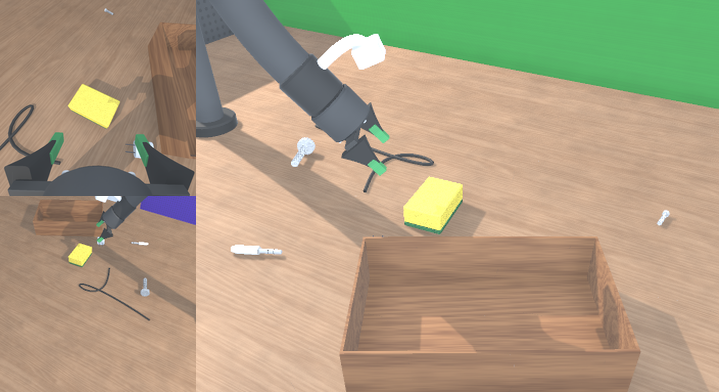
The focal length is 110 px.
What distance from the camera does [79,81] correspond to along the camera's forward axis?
0.871 feet

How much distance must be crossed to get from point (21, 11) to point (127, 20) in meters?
0.35

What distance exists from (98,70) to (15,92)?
7.94 inches

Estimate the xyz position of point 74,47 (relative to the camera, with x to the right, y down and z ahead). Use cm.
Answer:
(-6.7, -14.3, 30.7)

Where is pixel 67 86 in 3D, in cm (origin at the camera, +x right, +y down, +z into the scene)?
(-7.2, -2.8, 26.0)

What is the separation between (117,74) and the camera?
0.27 meters

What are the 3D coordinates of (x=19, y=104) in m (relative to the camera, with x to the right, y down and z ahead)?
(-0.173, 0.015, 0.242)

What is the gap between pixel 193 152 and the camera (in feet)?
0.68

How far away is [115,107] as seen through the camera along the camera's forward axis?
20.7 cm

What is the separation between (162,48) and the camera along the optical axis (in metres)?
0.23

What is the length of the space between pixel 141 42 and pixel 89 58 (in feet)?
0.53

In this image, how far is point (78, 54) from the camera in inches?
11.67

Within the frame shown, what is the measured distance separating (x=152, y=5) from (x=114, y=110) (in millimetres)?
426

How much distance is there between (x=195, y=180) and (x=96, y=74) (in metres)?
0.28

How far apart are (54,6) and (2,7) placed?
0.17 meters

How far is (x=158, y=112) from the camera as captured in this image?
227 millimetres

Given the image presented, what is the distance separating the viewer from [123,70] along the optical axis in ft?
0.92

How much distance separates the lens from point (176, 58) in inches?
11.47
